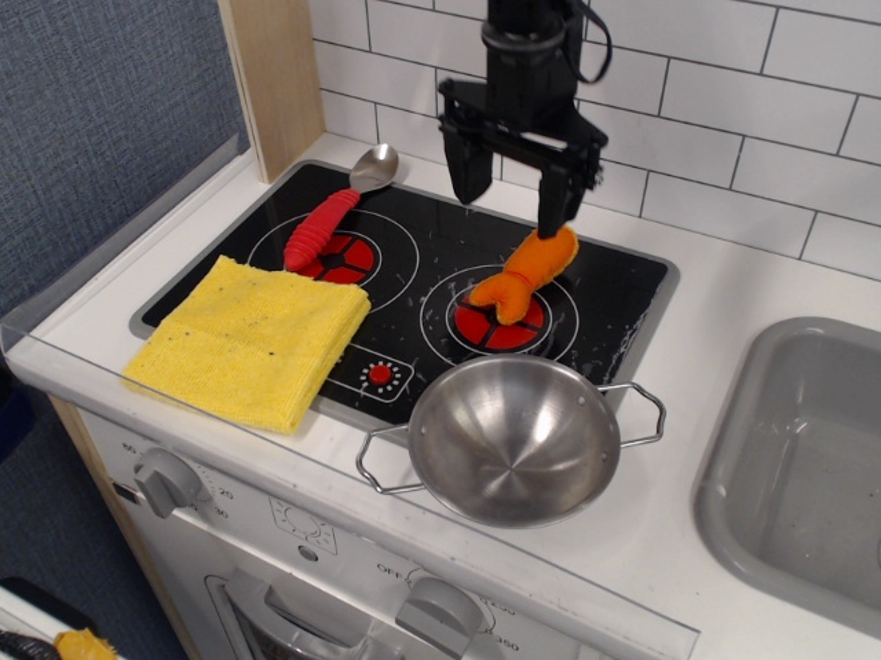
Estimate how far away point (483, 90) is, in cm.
45.2
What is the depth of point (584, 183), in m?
0.43
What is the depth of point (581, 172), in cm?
42.7
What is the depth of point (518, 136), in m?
0.45
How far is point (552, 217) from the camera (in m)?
0.45
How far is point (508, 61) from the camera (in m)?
0.41
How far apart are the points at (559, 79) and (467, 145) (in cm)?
6.3
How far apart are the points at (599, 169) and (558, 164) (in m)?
0.02
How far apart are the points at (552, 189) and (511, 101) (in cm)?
4.9
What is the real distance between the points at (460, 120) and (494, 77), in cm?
4.4
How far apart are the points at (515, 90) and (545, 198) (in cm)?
5.9
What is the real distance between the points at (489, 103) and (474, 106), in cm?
1.3
